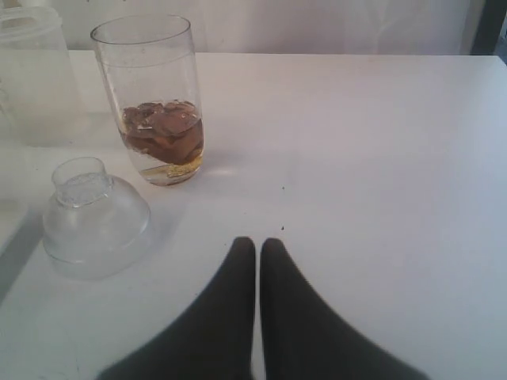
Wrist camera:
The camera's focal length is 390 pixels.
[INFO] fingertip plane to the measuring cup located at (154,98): 245 millimeters
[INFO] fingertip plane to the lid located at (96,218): 176 millimeters
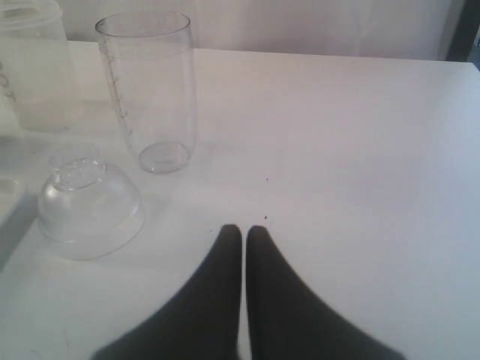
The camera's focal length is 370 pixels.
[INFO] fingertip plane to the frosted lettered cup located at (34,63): 354 millimeters
